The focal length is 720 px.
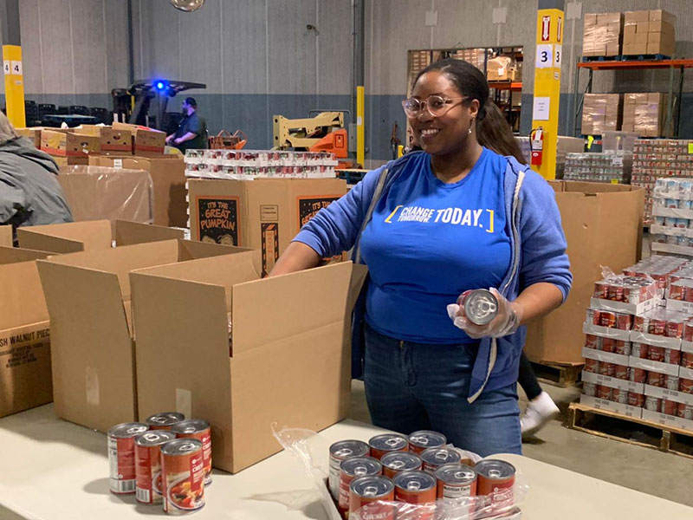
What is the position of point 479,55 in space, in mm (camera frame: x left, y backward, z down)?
(-2371, -12789, -3653)

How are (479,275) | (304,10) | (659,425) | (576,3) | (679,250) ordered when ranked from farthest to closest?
1. (304,10)
2. (576,3)
3. (679,250)
4. (659,425)
5. (479,275)

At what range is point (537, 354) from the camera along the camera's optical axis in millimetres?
4457

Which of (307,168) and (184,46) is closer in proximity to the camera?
(307,168)

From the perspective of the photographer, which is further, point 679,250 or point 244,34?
point 244,34

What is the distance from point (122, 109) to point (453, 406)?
42.6 feet

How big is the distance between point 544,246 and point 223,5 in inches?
582

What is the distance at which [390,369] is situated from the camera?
1.88 meters

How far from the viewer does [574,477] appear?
151 centimetres

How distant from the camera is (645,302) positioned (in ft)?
12.4

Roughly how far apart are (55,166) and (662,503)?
2.72 meters

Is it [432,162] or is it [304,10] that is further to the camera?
[304,10]

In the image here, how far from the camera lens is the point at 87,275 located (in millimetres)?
1586

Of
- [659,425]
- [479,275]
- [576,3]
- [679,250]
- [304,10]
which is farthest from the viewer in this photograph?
[304,10]

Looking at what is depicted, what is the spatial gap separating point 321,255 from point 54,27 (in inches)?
638

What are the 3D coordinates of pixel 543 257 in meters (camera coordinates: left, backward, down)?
(-0.50, -1.82, -0.01)

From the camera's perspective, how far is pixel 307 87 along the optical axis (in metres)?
14.5

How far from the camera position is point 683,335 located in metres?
3.60

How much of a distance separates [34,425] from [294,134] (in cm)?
997

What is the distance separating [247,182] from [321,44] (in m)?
10.9

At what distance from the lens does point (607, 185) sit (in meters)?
4.82

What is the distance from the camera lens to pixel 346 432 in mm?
1703

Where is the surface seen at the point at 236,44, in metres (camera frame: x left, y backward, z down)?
(2.33, -15.25, -4.58)
